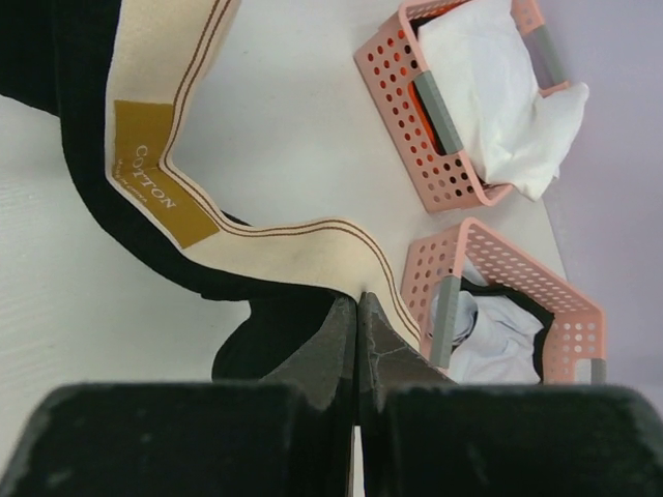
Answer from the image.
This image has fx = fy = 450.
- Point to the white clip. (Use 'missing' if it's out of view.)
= missing
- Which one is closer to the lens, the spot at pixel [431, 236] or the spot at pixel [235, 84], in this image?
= spot at pixel [235, 84]
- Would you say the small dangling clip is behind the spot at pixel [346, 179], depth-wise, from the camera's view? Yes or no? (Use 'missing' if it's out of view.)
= missing
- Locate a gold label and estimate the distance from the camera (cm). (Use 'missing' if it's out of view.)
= [154, 171], 16.1 cm
